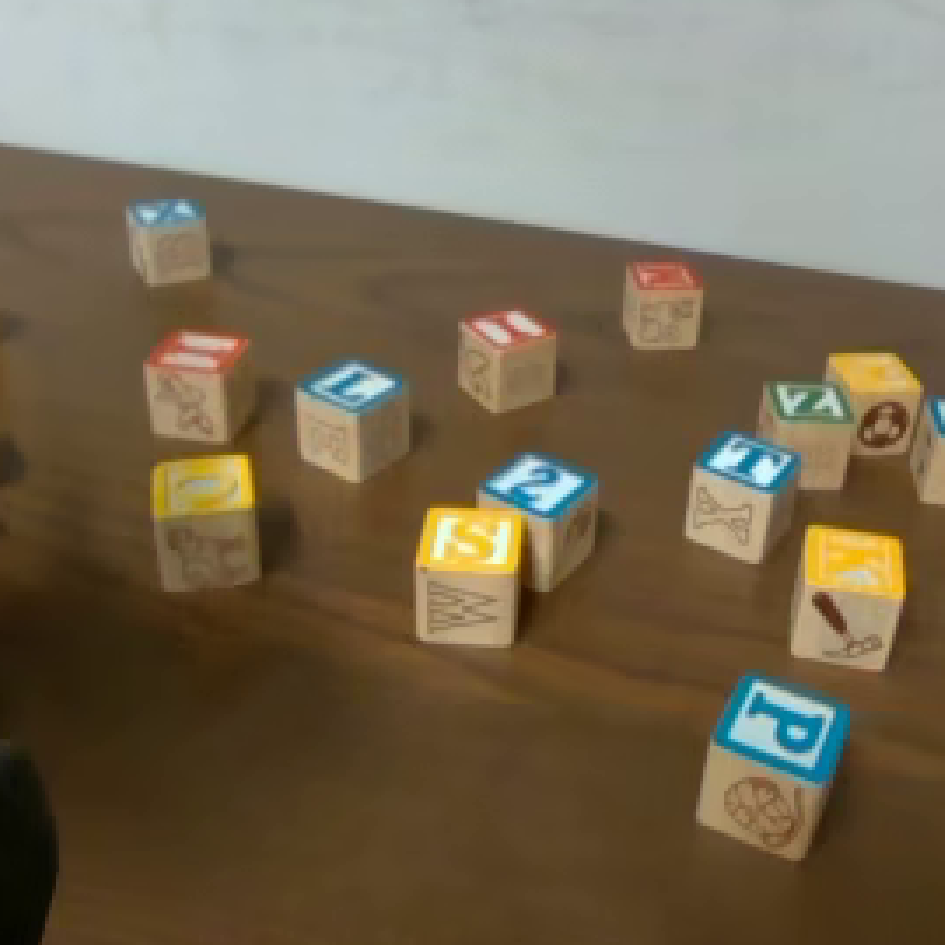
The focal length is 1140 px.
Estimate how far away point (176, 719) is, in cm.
31.6
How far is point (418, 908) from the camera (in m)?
0.273
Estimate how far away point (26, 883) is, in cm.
8.9
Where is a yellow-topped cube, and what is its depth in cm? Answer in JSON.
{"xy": [201, 488], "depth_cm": 35.4}
